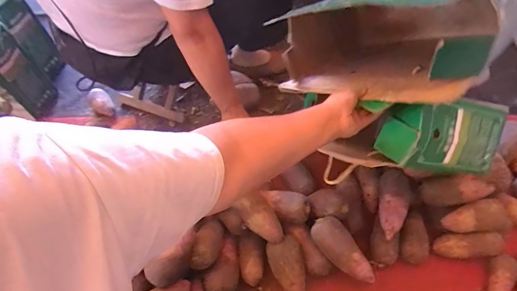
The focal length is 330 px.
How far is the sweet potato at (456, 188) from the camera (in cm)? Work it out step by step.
Opposite edges: (419, 194), (494, 187)
Physical size ~ 18.9 cm
Size in the image = sqrt((494 - 419)**2 + (194 - 187)**2) = 75 px
Distance from the camera = focal length * physical size / size in the image = 330 * 18.9 / 75 = 83.2 cm
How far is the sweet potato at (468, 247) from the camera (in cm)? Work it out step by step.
Opposite edges: (432, 246), (504, 245)
Physical size ~ 18.0 cm
Size in the image = sqrt((504 - 432)**2 + (246 - 245)**2) = 72 px
Distance from the camera = focal length * physical size / size in the image = 330 * 18.0 / 72 = 82.5 cm
